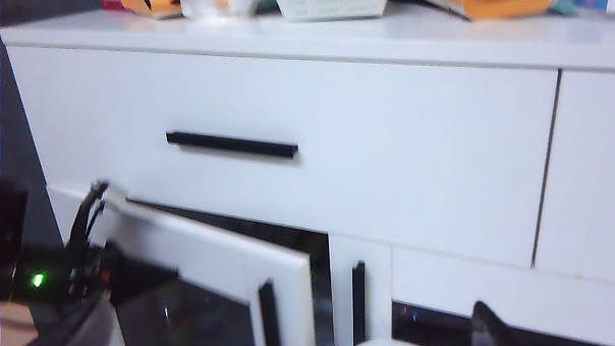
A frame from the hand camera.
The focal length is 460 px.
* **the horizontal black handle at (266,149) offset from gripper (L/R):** Left by 6.3 centimetres.
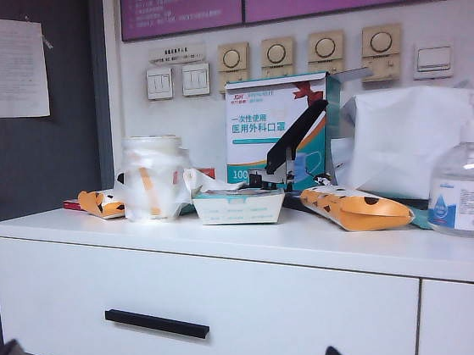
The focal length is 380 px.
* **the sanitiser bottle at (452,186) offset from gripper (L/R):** Right by 27.8 centimetres.
